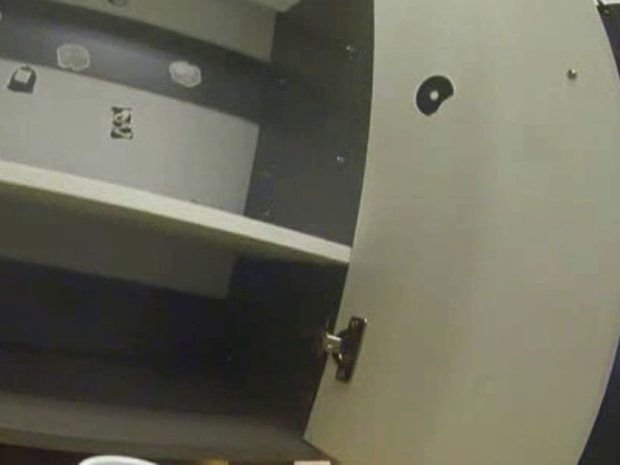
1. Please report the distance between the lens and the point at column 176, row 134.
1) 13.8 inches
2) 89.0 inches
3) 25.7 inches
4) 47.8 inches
3) 25.7 inches
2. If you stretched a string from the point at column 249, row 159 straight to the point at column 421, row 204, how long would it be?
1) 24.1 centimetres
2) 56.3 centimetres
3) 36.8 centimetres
3) 36.8 centimetres
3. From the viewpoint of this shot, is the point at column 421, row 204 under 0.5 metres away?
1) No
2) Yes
2) Yes
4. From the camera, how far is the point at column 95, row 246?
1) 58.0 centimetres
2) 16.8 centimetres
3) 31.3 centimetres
1) 58.0 centimetres
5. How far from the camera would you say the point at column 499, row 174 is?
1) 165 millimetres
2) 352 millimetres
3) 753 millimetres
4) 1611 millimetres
2) 352 millimetres
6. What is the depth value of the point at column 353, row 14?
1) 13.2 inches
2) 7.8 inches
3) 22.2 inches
3) 22.2 inches
